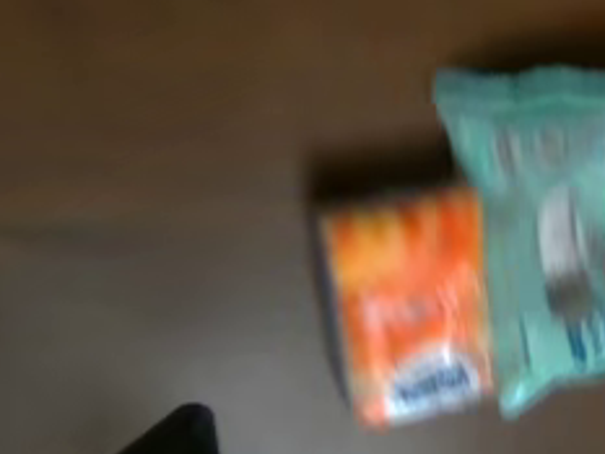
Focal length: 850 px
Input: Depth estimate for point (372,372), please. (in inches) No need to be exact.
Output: Roughly 11 in
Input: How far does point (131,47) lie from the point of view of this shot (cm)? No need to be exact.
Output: Roughly 28 cm
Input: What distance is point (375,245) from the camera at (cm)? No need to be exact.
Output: Roughly 27 cm
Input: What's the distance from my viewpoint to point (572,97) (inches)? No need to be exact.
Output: Roughly 11 in
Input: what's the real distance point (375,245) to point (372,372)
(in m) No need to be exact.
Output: Roughly 0.04 m
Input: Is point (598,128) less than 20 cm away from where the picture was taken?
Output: No
